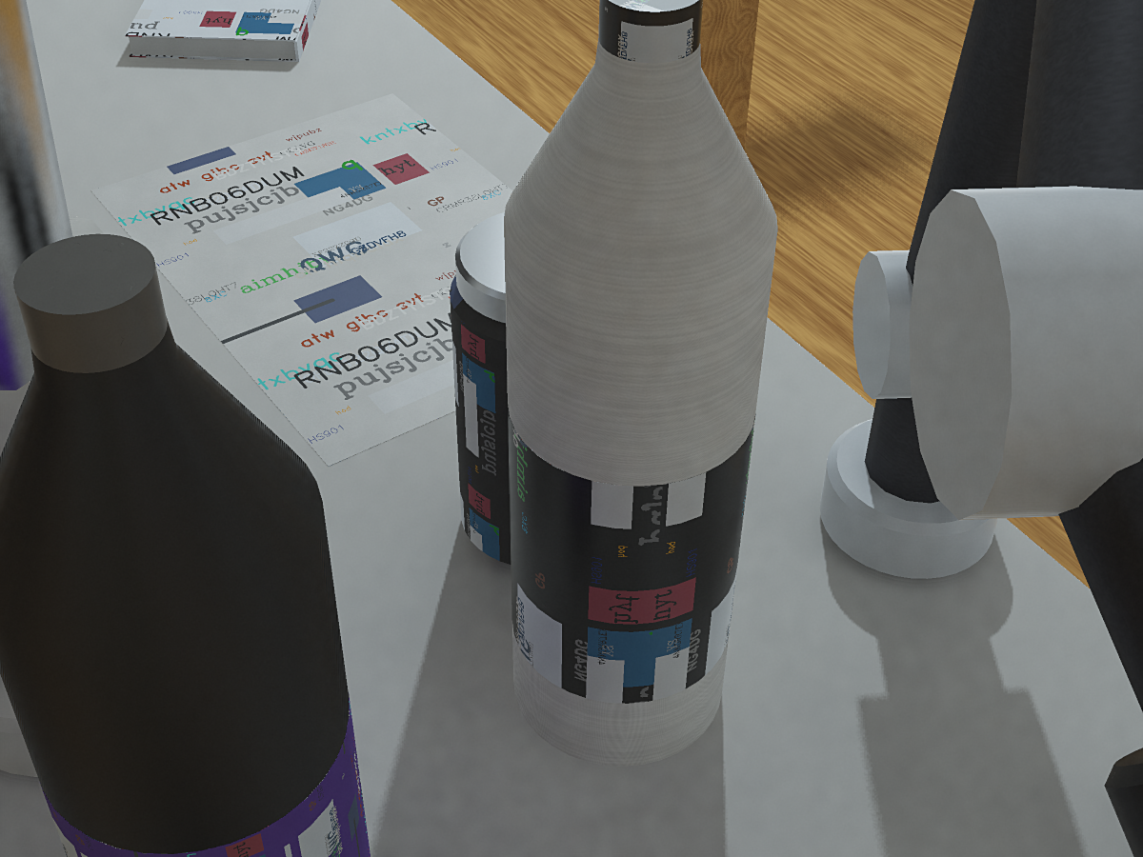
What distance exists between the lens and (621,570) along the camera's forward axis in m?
0.538

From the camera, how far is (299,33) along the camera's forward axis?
104.5cm

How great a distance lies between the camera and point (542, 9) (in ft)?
8.793

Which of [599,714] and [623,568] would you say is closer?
[623,568]

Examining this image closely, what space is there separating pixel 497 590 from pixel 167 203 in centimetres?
37.4

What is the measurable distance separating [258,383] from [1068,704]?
422mm

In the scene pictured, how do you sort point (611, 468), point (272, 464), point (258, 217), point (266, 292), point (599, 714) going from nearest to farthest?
1. point (272, 464)
2. point (611, 468)
3. point (599, 714)
4. point (266, 292)
5. point (258, 217)

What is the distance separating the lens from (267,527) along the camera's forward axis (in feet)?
1.199

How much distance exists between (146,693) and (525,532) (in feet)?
0.700

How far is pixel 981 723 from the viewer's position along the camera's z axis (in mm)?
631

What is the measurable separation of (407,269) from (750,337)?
408mm

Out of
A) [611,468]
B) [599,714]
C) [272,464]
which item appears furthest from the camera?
[599,714]

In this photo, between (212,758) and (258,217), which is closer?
(212,758)

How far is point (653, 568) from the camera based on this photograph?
0.538 metres

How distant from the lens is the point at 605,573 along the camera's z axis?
54.0cm

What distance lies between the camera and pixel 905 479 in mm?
673

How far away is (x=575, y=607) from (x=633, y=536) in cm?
4.6

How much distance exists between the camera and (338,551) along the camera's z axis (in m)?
0.700

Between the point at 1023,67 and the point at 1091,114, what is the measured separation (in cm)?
23.6

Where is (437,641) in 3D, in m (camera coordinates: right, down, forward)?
(-0.058, 0.092, 0.661)

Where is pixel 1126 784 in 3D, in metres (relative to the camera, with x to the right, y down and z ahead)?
(0.096, 0.061, 0.264)

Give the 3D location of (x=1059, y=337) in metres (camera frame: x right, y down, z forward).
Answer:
(0.082, -0.015, 0.256)
